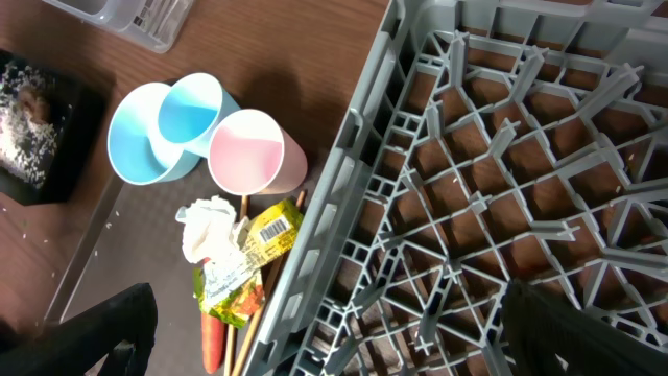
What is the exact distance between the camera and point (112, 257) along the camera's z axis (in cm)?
43.8

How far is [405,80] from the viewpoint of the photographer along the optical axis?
327 millimetres

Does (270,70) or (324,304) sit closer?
(324,304)

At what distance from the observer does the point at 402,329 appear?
1.005 feet

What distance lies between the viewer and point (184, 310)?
39.2 centimetres

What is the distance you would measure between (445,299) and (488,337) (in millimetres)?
45

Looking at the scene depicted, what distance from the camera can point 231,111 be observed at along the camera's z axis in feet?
1.078

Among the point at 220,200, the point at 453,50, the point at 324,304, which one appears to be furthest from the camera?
the point at 220,200

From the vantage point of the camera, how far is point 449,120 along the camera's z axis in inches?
12.77

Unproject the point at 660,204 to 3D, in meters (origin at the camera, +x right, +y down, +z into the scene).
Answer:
(0.252, 0.014, 0.257)

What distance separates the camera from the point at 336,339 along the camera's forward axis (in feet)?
1.043

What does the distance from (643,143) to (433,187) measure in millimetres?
163

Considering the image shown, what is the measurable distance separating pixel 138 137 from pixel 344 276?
0.313 meters

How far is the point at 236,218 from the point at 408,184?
7.67 inches

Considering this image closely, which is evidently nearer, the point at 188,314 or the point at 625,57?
the point at 625,57

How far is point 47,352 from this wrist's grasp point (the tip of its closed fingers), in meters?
0.062

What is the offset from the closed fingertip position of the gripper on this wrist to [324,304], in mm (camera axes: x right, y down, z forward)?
(-6, 81, 238)

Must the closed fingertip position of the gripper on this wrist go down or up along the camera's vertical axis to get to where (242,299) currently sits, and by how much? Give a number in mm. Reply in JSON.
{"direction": "down", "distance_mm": 71}

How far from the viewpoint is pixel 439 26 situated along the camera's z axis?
1.040 ft

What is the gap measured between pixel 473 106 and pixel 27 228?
0.633m

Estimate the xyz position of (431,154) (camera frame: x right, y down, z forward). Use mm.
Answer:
(96, -30, 323)

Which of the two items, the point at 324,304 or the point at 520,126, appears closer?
the point at 520,126

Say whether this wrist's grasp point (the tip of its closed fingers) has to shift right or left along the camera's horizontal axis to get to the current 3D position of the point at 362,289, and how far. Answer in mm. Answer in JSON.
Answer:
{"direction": "right", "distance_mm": 30}

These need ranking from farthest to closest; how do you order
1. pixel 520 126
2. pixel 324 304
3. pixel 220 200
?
1. pixel 220 200
2. pixel 324 304
3. pixel 520 126

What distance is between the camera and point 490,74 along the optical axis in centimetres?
31.0

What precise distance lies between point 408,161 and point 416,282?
11.3 cm

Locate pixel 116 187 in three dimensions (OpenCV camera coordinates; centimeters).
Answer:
(-28.6, 0.2, 44.8)
